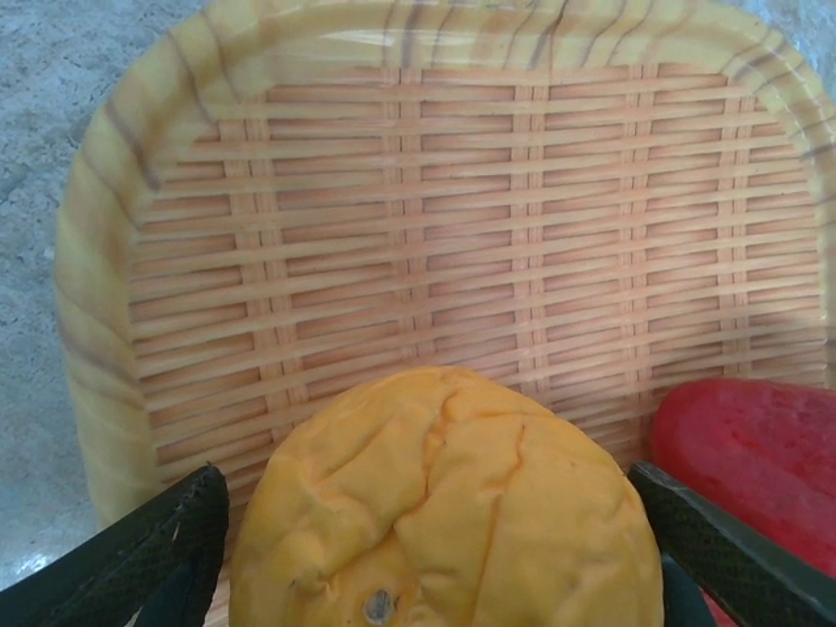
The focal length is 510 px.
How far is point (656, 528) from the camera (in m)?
0.081
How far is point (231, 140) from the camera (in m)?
0.094
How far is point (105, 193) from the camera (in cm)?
8.2
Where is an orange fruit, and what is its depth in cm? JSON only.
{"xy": [444, 510], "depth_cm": 7.3}
